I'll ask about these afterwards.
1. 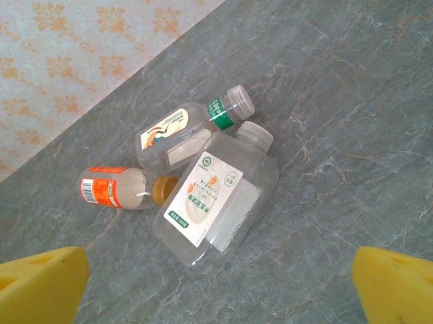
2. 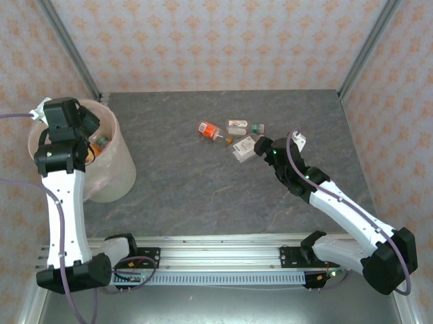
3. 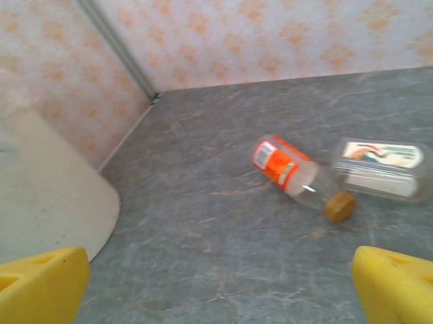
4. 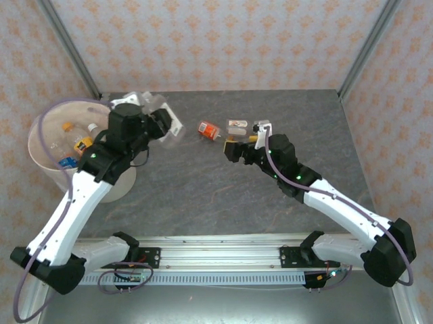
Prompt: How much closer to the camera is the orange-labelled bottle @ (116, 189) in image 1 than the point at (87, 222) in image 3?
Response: 106 millimeters

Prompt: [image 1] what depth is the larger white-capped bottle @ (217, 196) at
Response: 269 millimeters

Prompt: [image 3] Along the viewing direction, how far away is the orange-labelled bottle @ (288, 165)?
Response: 355 millimeters

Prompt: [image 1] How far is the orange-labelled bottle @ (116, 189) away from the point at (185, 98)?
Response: 180 millimeters

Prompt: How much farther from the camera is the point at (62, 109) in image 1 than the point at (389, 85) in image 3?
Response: 126 millimeters

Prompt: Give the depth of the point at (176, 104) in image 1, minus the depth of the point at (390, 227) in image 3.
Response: 129 millimeters

